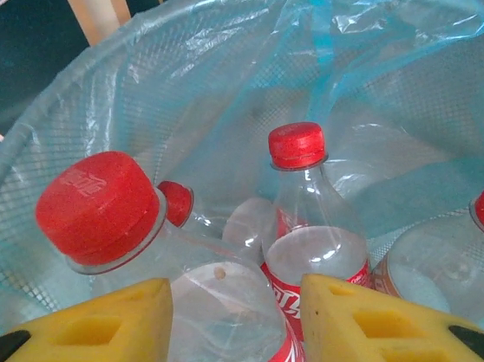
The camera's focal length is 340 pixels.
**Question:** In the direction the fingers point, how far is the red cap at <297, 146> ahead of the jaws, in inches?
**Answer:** 4 in

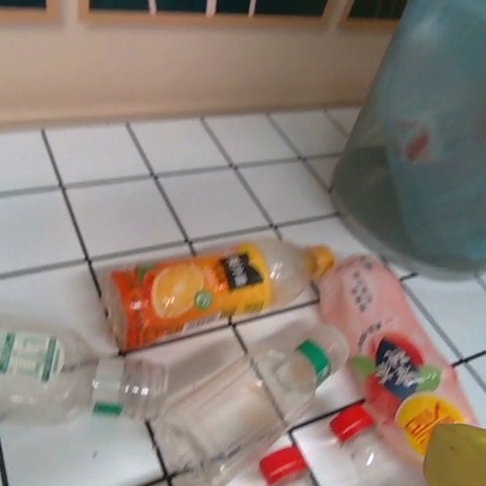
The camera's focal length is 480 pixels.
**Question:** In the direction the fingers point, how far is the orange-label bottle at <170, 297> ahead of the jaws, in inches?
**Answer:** 9 in

